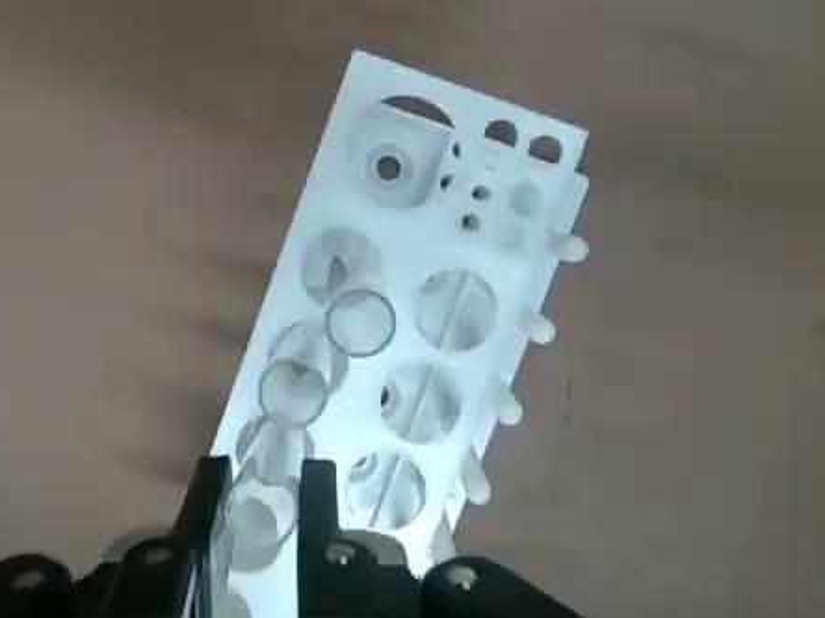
(1) How wide do my fingers need to spread to hold the test tube at <359, 320>?
Solution: 1.7 cm.
(2) Depth estimate for the test tube at <359, 320>, please.
Solution: 18.4 cm.
